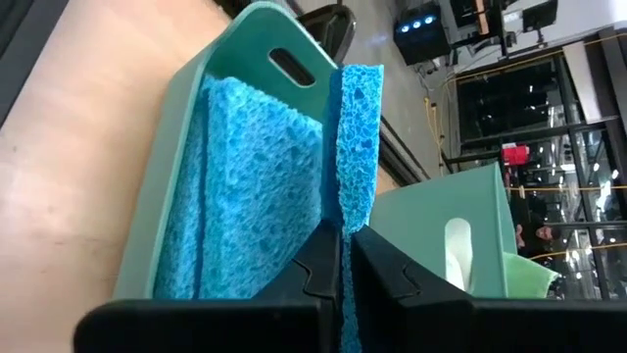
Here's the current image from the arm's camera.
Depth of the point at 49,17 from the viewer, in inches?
3.9 in.
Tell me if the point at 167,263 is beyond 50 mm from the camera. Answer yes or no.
Yes.
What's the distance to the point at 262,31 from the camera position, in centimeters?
14.0 cm.
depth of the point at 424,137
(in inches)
161.0 in.
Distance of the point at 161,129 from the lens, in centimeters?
13.3 cm.
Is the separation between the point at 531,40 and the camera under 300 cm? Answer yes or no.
No.
